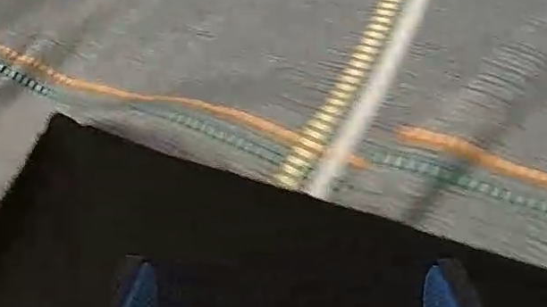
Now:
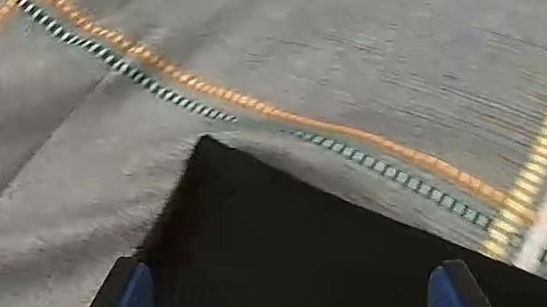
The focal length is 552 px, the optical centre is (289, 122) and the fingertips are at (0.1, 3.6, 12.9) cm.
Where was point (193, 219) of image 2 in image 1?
[40, 176]
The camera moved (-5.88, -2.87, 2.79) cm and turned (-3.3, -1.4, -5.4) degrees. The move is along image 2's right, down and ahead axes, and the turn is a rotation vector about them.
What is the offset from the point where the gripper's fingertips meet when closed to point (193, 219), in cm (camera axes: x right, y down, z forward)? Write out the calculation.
Same point in image 1: (40, 176)
Lens distortion: too large to triangulate
Depth ≈ 16.4 cm
Right of the camera = (x − centre x) × depth / focal length = (193 − 289) × 16.4 / 552 = -2.9 cm
Down from the camera = (y − centre y) × depth / focal length = (219 − 122) × 16.4 / 552 = 2.9 cm
From the fingertips = (right, down, depth) − fingertips = (-2.9, 2.9, 16.4) − (0.1, 3.6, 12.9) = (-3.0, -0.7, 3.5) cm
If I closed now, would that point be between the fingertips? no
